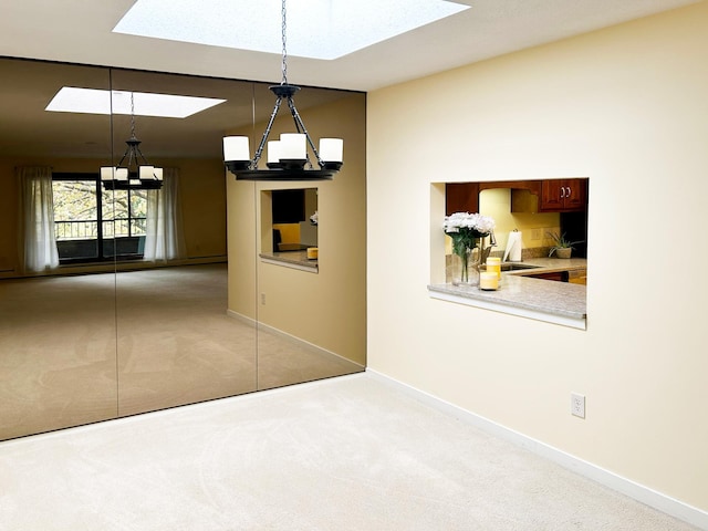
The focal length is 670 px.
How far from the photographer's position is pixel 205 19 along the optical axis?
360cm

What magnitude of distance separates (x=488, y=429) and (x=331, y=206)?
78.3 inches

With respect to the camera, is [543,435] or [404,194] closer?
[543,435]

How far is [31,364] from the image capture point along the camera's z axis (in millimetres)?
3996

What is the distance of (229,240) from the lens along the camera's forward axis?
468 cm

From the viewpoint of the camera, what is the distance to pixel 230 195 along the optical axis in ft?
15.2

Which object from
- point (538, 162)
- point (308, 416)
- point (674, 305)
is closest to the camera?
point (674, 305)

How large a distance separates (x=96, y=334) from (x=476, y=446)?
96.9 inches

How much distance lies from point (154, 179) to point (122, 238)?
432mm

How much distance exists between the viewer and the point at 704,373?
291 centimetres

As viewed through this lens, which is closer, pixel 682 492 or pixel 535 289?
pixel 682 492

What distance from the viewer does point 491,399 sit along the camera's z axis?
4.10 meters

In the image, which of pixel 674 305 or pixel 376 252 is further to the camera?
pixel 376 252

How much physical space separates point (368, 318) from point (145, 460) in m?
2.15

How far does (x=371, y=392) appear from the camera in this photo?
16.1 ft

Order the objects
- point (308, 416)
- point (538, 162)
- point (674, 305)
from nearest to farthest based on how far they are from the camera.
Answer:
point (674, 305) < point (538, 162) < point (308, 416)

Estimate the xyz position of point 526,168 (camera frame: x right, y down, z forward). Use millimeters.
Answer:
(972, -547, 3762)

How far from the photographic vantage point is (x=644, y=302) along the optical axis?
3.15m

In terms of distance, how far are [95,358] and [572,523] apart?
2.95 meters

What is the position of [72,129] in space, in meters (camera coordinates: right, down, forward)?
(-1.71, -0.82, 4.04)

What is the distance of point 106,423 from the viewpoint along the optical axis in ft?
14.0

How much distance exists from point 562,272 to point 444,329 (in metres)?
1.52

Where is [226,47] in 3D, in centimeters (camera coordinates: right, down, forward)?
(-69, -119, 362)
